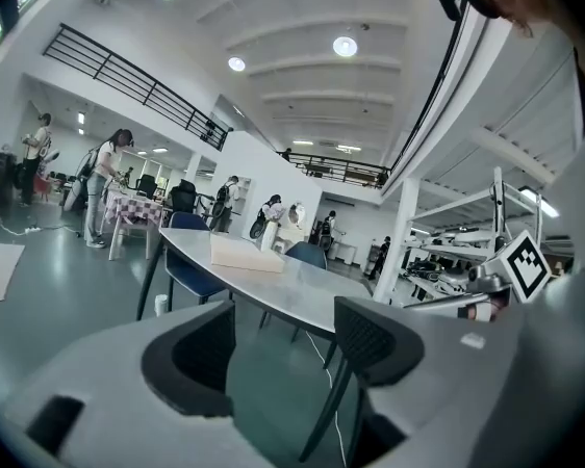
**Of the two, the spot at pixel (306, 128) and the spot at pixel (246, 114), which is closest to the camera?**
spot at pixel (246, 114)

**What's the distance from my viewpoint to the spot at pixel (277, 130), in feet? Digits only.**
24.8

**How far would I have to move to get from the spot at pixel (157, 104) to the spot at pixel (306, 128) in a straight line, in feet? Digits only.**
21.3

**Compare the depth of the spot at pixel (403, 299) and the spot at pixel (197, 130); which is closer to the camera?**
spot at pixel (403, 299)

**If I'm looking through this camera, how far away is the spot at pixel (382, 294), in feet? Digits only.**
8.4

